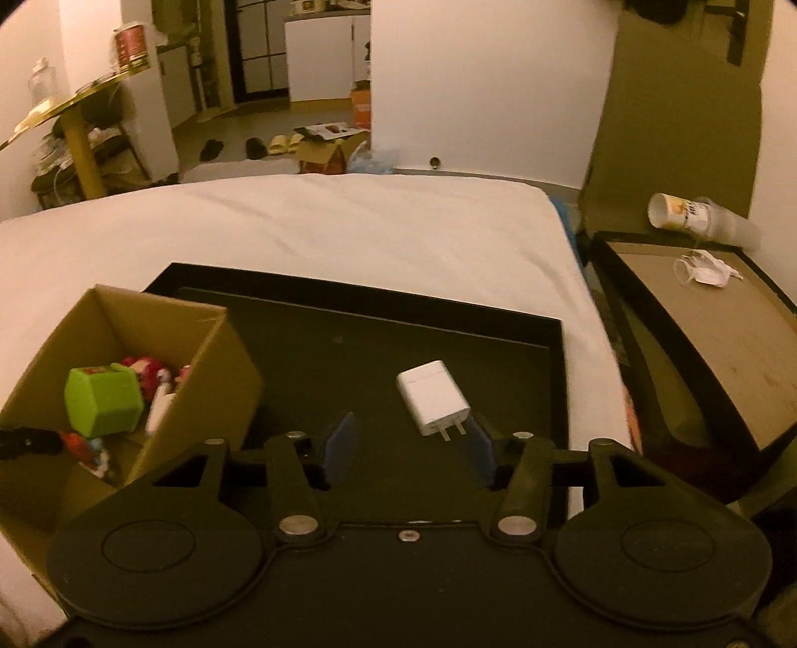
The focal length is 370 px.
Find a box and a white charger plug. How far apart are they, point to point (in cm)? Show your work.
Box: pixel (209, 379), depth ≈ 19.4 cm
White charger plug: pixel (432, 397), depth ≈ 26.8 cm
Offset across the image ≈ 13.4 cm
Depth offset = 26.8 - 19.4 = 7.4 cm
Straight-line distance = √(offset across the image² + depth offset²) = √(13.4² + 7.4²) = 15.3 cm
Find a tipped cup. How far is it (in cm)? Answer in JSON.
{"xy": [683, 212], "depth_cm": 48.3}
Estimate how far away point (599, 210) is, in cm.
56.2
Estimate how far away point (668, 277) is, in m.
0.444
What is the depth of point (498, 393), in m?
0.294
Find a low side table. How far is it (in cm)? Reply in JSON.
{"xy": [718, 349], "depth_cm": 35.1}
